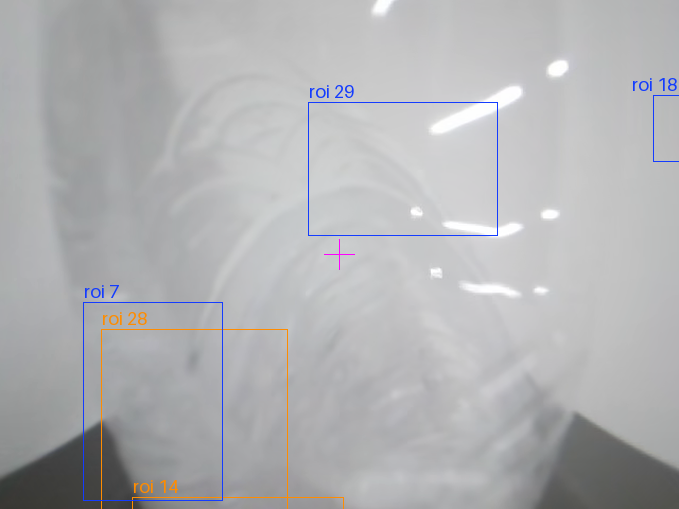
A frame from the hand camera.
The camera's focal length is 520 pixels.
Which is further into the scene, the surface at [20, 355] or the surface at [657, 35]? the surface at [657, 35]
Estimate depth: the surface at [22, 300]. 29.9 cm
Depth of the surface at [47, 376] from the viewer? 28.5 cm
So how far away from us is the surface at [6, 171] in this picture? 33.8 cm
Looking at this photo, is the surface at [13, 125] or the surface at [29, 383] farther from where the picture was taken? the surface at [13, 125]
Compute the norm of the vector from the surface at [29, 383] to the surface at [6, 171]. 14.4 cm
